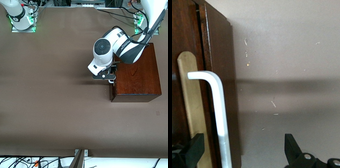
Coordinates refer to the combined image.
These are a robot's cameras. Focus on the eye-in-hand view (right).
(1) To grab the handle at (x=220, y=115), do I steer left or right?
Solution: Left.
